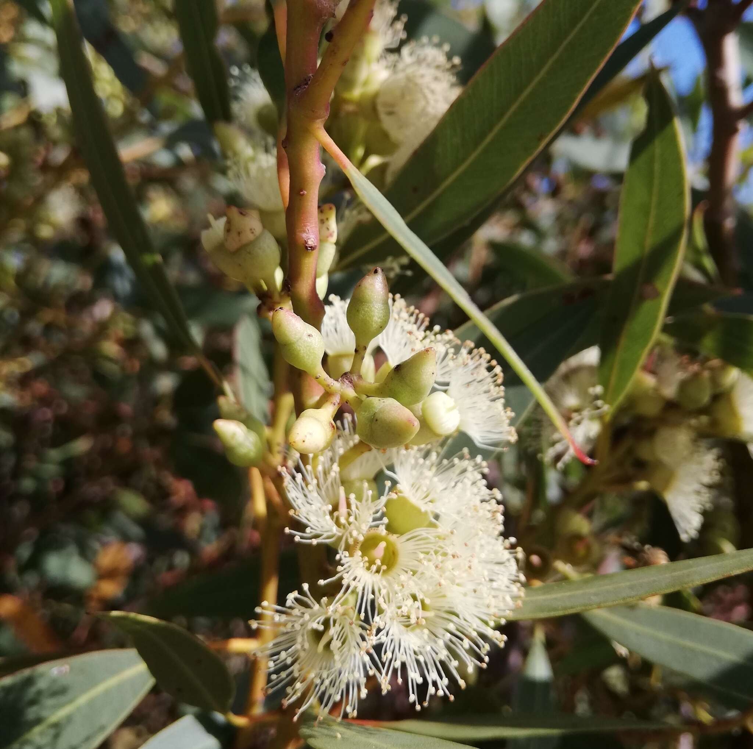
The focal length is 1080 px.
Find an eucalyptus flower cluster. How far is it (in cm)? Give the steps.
Position in the image: (392, 575)
Edges: (340, 715), (433, 446)
Size in the image = √((433 - 340)² + (715 - 446)²) = 285 px
True size ≈ 4.5 cm
Distance = focal length × true size / size in the image = 1080 × 4.5 / 285 = 17.1 cm
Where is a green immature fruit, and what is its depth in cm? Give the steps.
Position in the image: (369, 307)
Edges: (360, 348), (377, 268)
Size in the image = √((377 - 360)² + (348 - 268)²) = 82 px
True size ≈ 1.2 cm
Distance = focal length × true size / size in the image = 1080 × 1.2 / 82 = 15.8 cm
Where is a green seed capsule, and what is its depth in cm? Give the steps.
Position in the image: (298, 341)
Edges: (276, 309), (318, 373)
Size in the image = √((318 - 276)² + (373 - 309)²) = 77 px
True size ≈ 1.1 cm
Distance = focal length × true size / size in the image = 1080 × 1.1 / 77 = 15.4 cm
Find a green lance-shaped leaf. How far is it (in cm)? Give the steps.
Position in the image: (644, 245)
Edges: (614, 408), (659, 80)
Size in the image = √((659 - 614)² + (408 - 80)²) = 331 px
True size ≈ 6.1 cm
Distance = focal length × true size / size in the image = 1080 × 6.1 / 331 = 19.9 cm
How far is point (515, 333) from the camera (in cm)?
20.5
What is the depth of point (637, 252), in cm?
20.2
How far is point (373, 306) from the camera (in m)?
0.154
